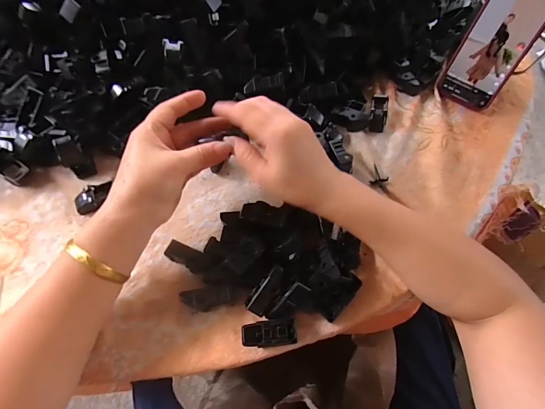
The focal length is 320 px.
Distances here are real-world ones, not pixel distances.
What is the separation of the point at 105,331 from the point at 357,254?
247mm

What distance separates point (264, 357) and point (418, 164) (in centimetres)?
28.2

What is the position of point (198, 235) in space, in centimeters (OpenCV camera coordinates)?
(-7.7, 3.3, 35.0)

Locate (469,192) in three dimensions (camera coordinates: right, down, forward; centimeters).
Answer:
(23.8, -1.5, 36.5)

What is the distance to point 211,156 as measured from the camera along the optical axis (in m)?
0.297

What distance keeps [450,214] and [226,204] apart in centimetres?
25.7

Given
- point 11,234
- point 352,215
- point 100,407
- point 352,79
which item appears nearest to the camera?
point 352,215

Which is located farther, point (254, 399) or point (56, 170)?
point (254, 399)

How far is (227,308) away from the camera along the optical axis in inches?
12.45

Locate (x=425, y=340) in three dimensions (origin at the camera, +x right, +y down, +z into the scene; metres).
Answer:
(0.251, 0.220, 0.497)

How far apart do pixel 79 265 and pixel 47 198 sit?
0.154m

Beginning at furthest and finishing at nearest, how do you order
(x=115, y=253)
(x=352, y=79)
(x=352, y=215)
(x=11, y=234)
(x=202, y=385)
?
(x=202, y=385) → (x=352, y=79) → (x=11, y=234) → (x=352, y=215) → (x=115, y=253)

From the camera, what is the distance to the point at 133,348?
0.299 m

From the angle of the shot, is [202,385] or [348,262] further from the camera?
[202,385]

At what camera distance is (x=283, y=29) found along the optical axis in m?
0.391

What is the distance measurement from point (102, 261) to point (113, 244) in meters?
0.015

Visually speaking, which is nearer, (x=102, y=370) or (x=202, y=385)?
(x=102, y=370)

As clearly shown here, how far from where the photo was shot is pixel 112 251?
10.44 inches

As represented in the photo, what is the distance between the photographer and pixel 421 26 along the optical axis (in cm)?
43.2

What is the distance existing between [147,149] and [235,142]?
0.246 ft

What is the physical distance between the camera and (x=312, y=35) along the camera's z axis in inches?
15.69

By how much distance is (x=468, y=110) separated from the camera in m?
0.415

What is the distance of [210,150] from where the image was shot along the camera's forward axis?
0.972 feet
